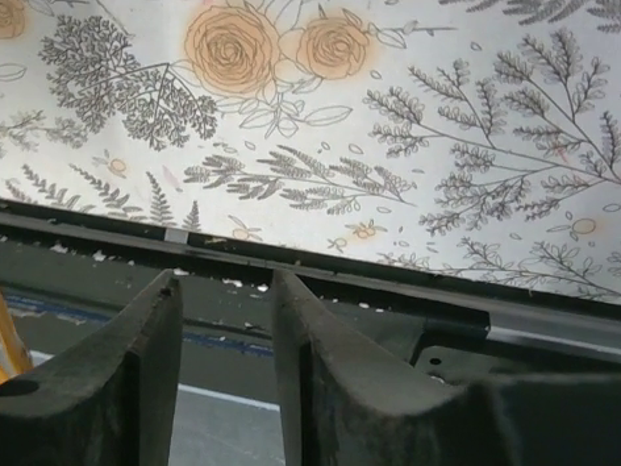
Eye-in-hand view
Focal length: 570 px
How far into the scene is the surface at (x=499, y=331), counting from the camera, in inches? Approximately 12.8 in
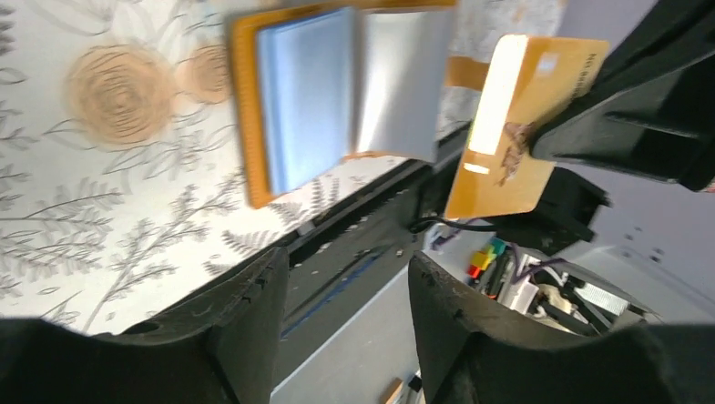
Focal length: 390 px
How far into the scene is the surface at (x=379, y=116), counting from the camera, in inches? Approximately 10.2 in
